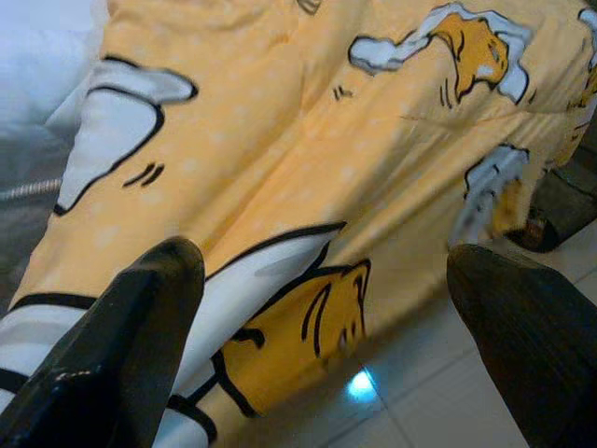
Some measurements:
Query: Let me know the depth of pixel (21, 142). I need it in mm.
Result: Estimated at 303 mm.
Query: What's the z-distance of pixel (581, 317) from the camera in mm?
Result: The camera is 64 mm from pixel (581, 317).
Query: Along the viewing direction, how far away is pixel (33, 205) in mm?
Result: Somewhere near 336 mm.
